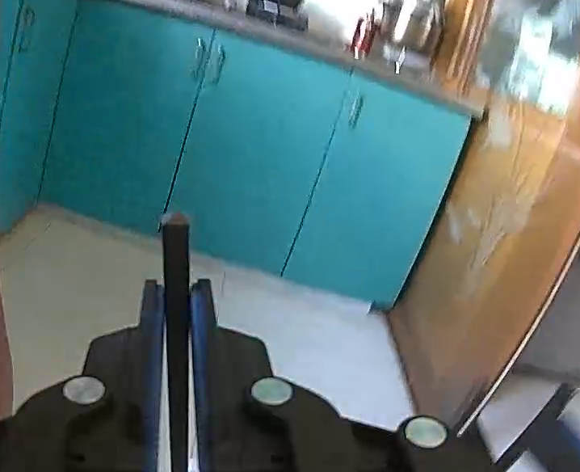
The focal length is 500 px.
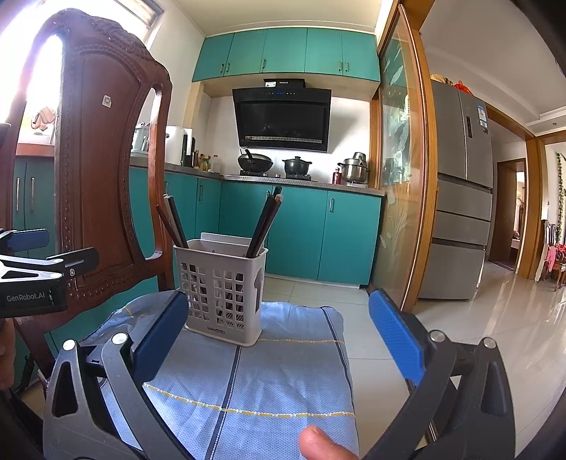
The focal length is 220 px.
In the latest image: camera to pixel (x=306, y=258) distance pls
1.49 metres.
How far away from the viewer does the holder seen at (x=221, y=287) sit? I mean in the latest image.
0.27 metres.
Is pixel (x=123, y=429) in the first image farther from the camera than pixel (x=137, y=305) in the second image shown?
No.
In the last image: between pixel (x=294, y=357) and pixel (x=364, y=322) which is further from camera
Pixel (x=364, y=322).
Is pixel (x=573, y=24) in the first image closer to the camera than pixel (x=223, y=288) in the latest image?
No.
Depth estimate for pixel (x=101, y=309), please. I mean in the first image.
1.20 metres.
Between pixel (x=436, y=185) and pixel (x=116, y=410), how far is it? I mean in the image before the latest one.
1.48 metres.
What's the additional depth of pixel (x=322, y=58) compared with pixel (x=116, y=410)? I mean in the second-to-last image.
1.20 metres.
